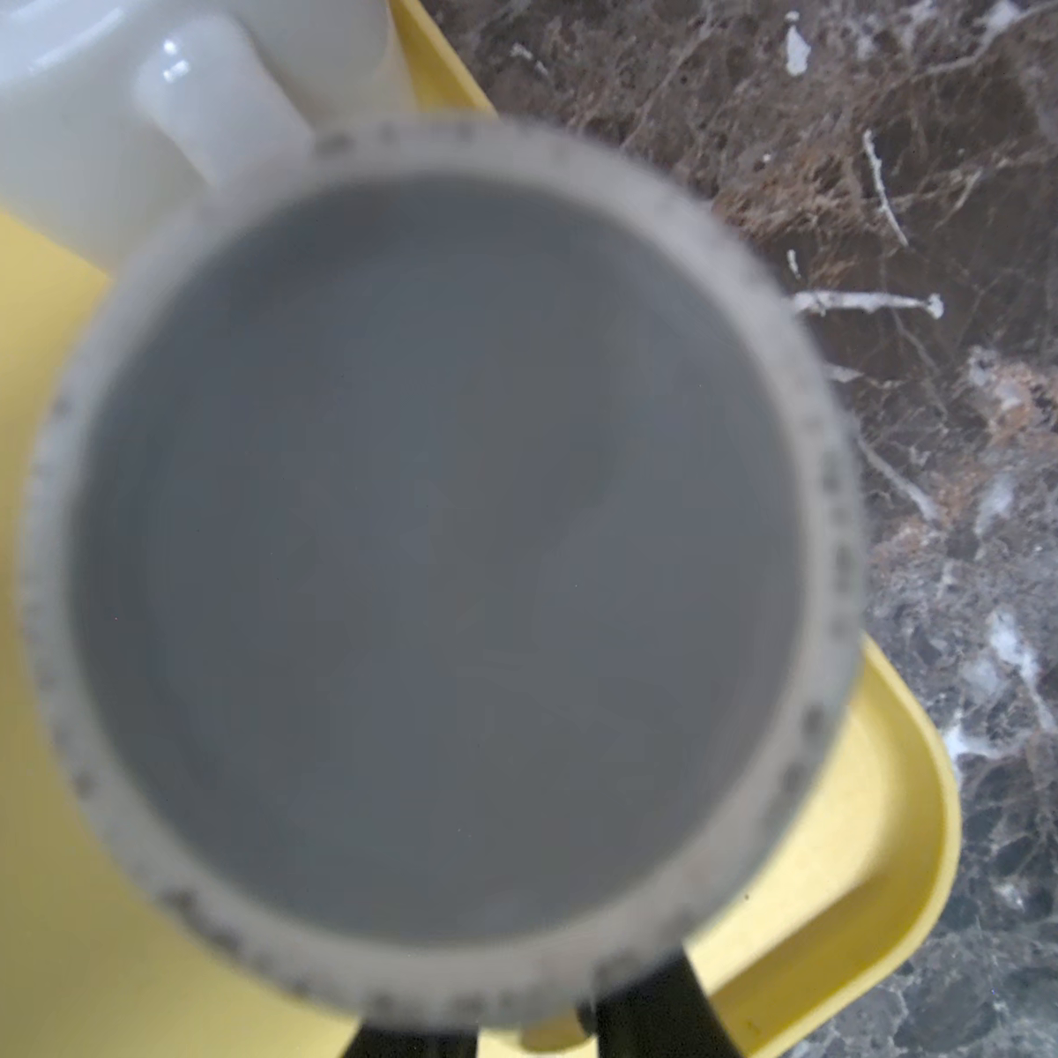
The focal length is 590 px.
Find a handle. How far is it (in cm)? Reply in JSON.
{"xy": [209, 93], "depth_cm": 7.5}
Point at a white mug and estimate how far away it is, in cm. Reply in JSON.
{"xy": [85, 108], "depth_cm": 7.5}
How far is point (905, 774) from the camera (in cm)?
12.5
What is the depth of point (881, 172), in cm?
14.1
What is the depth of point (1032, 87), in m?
0.140
